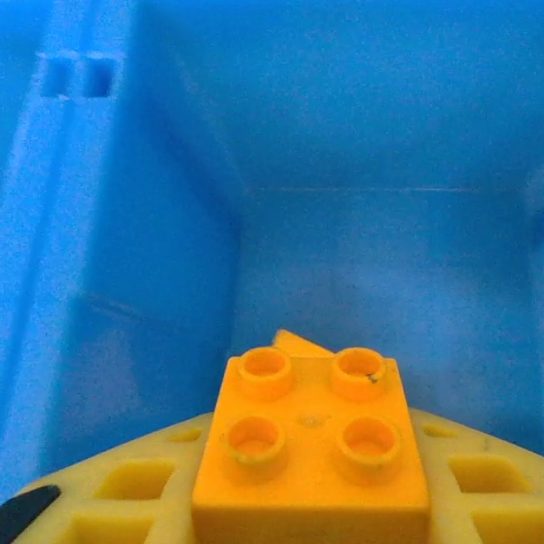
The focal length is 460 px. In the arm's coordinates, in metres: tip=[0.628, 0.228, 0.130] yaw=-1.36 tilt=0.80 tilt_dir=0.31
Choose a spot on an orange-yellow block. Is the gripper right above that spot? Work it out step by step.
Orange-yellow block: pixel (310, 458)
Going straight down, the gripper lands at: (311, 435)
Gap right in the picture ~ 0.003 m
Gap up in the picture ~ -0.003 m
Picture right, in the arm's axes = (cos(yaw), sin(yaw)) = (cos(-1.36), sin(-1.36)) = (0.209, -0.978)
Picture up, in the arm's axes = (-sin(yaw), cos(yaw)) = (0.978, 0.209)
Move = gap right * picture right + gap up * picture up = 0.003 * (0.209, -0.978) + (-0.003) * (0.978, 0.209) = (-0.002, -0.004) m
Target = tip + move = (0.628, 0.228) + (-0.002, -0.004) = (0.626, 0.224) m
Distance to move = sqrt((-0.002)**2 + (-0.004)**2) = 0.004 m
Lined up (within 0.02 m)? 0.004 < 0.02, so yes
